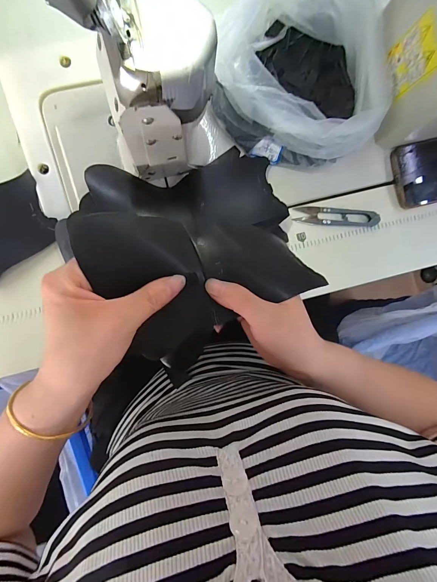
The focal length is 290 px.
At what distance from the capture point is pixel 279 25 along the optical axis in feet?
1.000

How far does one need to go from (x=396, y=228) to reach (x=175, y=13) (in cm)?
34.3

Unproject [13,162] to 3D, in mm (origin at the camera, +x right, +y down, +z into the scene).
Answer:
(-238, -149, 338)

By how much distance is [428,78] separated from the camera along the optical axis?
0.272 metres

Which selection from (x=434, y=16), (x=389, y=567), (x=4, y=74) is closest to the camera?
(x=389, y=567)

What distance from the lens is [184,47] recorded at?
6.48 inches

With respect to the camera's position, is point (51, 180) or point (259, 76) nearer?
point (259, 76)

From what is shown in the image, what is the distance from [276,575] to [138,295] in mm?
176

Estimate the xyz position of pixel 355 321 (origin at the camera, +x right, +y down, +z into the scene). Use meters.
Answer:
(0.284, 0.062, 0.603)

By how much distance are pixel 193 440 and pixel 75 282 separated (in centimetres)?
13.7

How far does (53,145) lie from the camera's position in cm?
32.2

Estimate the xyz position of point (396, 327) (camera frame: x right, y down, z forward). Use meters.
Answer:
(0.338, 0.069, 0.552)

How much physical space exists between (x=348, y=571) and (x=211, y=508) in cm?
7.5

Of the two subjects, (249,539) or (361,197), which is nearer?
(249,539)

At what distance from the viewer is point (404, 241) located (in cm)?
38.5

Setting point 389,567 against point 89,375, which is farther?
point 89,375

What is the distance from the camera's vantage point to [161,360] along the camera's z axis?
0.336 metres

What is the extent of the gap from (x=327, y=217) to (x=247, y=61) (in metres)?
0.185

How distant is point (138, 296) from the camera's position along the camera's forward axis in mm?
210

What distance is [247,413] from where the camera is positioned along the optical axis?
221 mm

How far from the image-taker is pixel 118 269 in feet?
0.750

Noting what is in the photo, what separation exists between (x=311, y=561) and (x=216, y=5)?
0.426 metres

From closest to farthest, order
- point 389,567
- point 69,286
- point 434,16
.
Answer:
1. point 389,567
2. point 69,286
3. point 434,16
